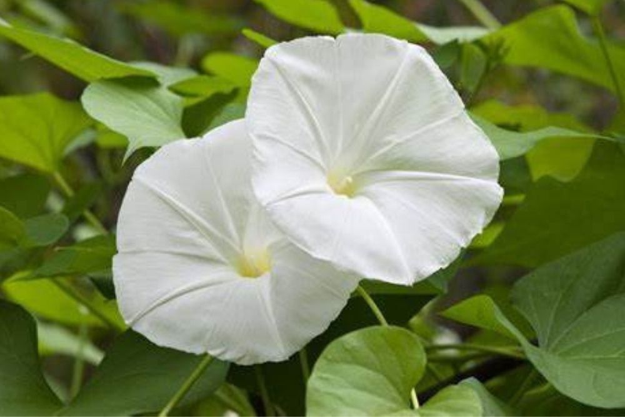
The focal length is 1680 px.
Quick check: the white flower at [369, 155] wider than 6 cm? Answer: Yes
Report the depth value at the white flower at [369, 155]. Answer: 62.3 cm
